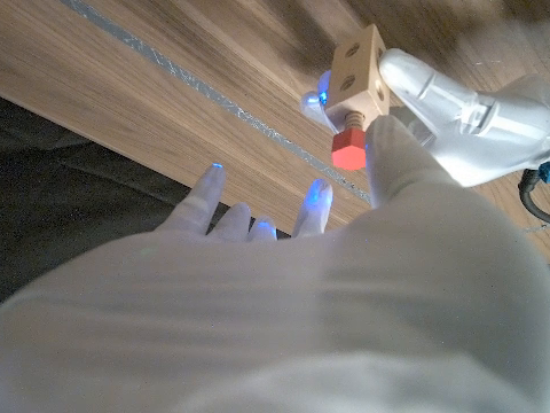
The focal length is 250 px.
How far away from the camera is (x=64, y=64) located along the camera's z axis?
0.352 m

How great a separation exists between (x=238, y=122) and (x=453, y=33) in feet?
0.888

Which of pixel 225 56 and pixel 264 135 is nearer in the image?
pixel 225 56

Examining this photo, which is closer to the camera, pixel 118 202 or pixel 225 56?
pixel 225 56

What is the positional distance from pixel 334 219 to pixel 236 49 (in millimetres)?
395

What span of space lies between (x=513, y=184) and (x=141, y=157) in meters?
0.659

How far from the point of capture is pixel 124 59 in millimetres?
334

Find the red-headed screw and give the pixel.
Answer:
(348, 147)

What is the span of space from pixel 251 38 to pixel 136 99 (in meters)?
0.205

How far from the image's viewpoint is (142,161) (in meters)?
0.513

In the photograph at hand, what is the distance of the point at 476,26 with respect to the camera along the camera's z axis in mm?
252

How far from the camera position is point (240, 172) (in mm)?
496

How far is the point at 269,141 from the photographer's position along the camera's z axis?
16.43 inches

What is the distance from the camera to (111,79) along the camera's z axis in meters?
0.362

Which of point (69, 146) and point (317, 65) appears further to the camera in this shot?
point (69, 146)

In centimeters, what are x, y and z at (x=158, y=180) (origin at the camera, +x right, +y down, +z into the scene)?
(-24.5, -5.0, 53.5)

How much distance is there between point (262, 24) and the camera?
0.277 metres

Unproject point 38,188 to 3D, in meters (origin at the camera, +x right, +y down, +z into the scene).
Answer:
(-0.390, -0.027, 0.418)
